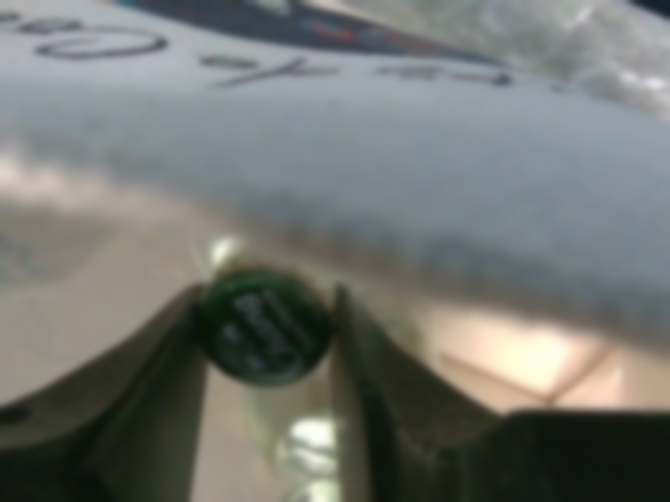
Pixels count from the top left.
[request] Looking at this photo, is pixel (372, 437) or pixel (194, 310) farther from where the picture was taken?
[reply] pixel (194, 310)
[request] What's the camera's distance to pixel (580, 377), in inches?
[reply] 11.9 inches
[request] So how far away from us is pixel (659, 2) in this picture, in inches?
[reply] 4.7 inches
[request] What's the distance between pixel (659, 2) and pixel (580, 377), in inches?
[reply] 8.6 inches
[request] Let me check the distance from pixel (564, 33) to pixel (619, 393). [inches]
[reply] 5.7 inches
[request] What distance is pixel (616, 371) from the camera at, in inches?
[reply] 10.2 inches
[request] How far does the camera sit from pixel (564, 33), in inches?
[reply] 10.0 inches
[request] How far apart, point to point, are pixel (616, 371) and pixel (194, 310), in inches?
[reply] 7.7 inches
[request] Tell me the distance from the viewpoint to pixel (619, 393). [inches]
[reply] 10.0 inches
